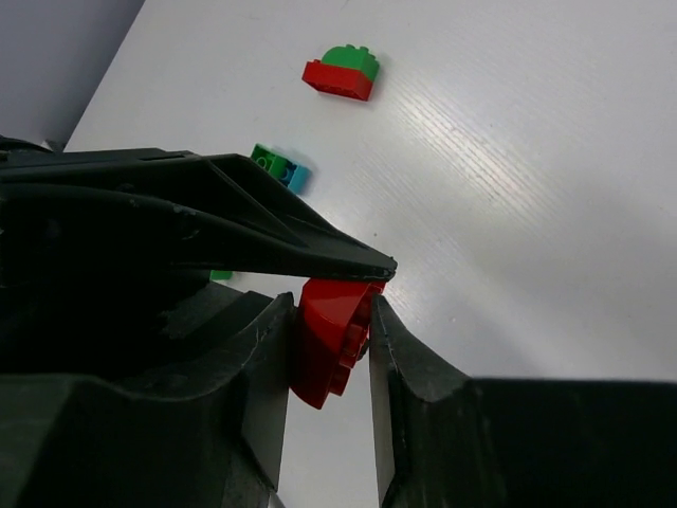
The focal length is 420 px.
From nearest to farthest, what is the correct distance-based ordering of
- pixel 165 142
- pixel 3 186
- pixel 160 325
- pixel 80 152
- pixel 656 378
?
pixel 3 186
pixel 80 152
pixel 160 325
pixel 656 378
pixel 165 142

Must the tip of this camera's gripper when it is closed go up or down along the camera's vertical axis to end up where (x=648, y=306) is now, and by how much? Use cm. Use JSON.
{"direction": "down", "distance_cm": 2.2}

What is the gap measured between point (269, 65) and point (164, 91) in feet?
0.581

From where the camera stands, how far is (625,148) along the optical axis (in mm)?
316

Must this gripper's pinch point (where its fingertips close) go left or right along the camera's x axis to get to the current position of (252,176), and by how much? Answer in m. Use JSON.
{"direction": "left", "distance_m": 0.033}

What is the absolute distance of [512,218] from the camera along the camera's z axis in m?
0.352

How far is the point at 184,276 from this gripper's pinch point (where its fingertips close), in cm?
6.4

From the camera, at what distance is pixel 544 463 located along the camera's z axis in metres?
0.030

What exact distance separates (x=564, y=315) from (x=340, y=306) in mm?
267

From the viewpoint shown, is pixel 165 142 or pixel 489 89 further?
pixel 165 142

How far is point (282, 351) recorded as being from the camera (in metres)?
0.092

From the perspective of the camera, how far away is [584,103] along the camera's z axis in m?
0.331

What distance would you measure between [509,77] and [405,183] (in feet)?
0.416

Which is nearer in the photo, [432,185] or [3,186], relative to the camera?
[3,186]

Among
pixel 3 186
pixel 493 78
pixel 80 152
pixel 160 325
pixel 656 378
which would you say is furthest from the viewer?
pixel 493 78

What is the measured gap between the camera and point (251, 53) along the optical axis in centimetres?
49.1

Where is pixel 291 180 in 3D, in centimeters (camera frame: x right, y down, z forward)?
(-5.8, -7.5, 43.6)

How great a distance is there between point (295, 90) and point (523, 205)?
273 millimetres

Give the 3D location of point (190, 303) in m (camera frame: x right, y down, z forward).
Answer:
(-0.064, 0.021, 0.170)

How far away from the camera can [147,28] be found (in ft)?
1.910

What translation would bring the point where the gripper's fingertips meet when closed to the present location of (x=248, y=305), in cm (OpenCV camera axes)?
(-3.7, 0.4, 2.7)

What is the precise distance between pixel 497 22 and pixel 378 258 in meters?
0.317

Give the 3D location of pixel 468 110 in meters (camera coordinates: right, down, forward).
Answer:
(0.109, -0.127, 0.373)

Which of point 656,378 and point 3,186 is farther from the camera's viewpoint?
point 656,378

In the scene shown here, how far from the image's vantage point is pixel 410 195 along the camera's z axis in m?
0.394

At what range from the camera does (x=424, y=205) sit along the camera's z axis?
0.387 metres

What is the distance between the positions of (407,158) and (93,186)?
0.324m
